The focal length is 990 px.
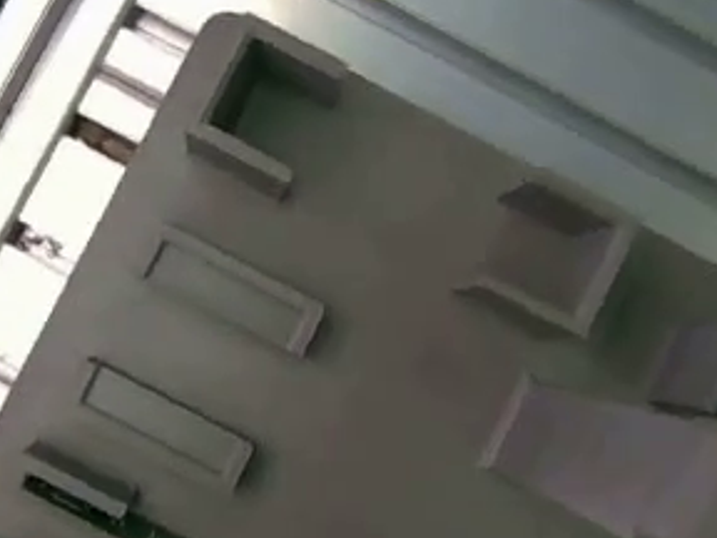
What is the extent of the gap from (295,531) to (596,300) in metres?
0.115

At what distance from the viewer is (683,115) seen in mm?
338

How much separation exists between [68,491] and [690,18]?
0.820ft

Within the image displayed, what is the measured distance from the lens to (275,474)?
1.011 feet

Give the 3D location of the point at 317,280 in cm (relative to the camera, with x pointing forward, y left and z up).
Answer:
(31.2, 1.3, -0.4)

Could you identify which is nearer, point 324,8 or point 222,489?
point 222,489

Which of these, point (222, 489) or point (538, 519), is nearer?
point (222, 489)

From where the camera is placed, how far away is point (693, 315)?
12.91 inches

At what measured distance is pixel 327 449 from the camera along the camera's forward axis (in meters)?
0.311

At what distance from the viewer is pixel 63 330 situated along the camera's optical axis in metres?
0.301

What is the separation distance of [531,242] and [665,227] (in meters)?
0.048

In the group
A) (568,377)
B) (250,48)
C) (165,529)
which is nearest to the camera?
(250,48)

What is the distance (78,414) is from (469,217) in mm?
136

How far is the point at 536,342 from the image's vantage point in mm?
321

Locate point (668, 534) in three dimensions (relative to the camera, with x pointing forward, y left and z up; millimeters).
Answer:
(184, -55, -48)

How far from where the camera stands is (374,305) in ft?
1.031

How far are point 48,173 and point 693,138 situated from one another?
21.1 centimetres

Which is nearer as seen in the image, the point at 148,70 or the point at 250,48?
the point at 250,48

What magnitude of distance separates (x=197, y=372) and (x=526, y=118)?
134 millimetres

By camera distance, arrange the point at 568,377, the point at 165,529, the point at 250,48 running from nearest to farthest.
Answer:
the point at 250,48
the point at 165,529
the point at 568,377

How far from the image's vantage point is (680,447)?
0.633 ft

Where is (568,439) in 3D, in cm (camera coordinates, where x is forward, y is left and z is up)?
(25.8, -5.3, -4.3)

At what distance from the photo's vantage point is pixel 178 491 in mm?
304
